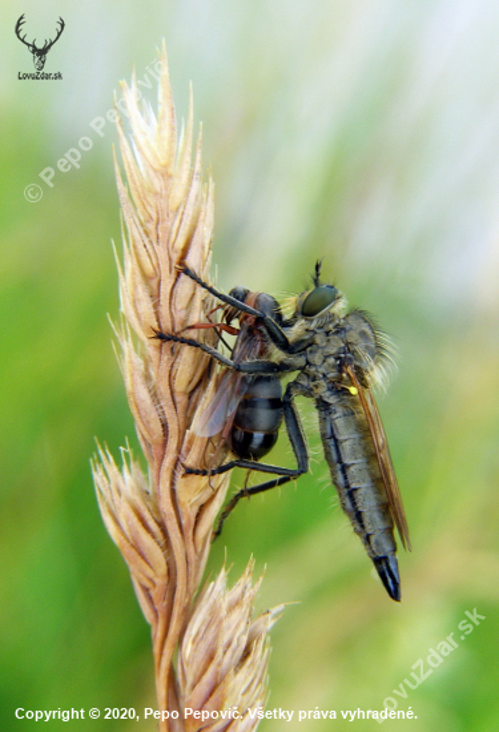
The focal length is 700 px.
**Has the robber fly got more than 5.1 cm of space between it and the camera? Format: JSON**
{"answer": false}

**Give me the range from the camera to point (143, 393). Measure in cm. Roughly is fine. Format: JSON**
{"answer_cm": 3}

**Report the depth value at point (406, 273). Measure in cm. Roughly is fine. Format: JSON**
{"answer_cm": 4}

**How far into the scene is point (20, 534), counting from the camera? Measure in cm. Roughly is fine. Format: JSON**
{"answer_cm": 3}

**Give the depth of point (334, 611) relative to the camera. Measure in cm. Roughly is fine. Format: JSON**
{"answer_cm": 3}

